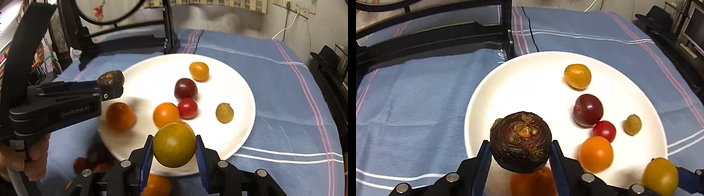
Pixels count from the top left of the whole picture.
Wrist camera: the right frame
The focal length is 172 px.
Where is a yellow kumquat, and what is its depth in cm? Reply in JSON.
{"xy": [577, 76], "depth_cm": 23.3}
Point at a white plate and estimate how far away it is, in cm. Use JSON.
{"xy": [522, 75], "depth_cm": 24.7}
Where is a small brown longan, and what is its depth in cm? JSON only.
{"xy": [632, 124], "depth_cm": 19.0}
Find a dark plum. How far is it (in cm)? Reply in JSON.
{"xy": [588, 110], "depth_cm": 18.8}
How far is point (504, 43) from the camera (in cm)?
28.9
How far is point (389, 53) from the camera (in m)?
0.254
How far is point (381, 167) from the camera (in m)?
0.154
